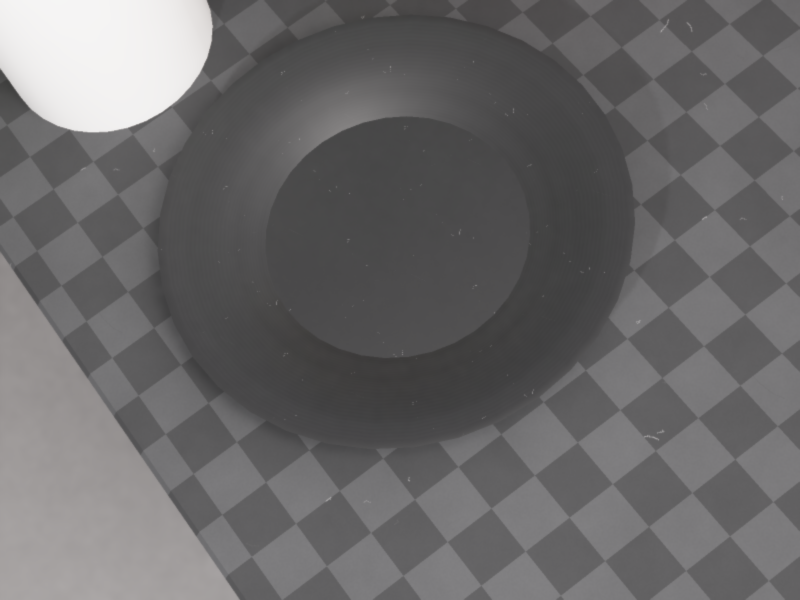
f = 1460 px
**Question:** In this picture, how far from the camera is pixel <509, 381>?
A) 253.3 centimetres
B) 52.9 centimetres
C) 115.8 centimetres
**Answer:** B)

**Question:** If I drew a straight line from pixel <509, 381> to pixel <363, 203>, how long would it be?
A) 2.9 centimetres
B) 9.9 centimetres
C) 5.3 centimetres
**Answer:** B)

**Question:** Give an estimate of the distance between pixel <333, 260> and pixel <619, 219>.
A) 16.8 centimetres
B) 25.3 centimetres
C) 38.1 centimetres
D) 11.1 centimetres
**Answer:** D)

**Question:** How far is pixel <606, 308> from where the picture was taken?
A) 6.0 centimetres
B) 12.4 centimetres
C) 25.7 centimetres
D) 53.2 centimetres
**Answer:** D)

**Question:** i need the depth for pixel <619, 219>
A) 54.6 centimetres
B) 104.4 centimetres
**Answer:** A)

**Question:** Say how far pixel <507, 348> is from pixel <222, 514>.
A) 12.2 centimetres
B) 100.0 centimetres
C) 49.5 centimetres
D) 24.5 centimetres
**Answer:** A)

